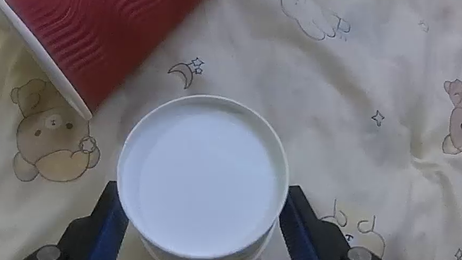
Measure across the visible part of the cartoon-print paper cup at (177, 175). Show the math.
Real span ≈ 5.2 cm
Edges: (121, 152), (277, 216)
Span in the image = sqrt((277 - 121)^2 + (216 - 152)^2) = 169 px
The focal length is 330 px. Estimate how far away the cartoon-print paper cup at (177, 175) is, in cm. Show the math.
Distance from the camera = focal length * real span / span in the image = 330 * 5.2 / 169 = 10.2 cm
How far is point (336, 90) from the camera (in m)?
0.187
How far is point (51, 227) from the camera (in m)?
0.154
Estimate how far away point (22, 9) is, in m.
0.118
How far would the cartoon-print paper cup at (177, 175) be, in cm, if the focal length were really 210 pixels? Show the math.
Distance from the camera = focal length * real span / span in the image = 210 * 5.2 / 169 = 6.5 cm
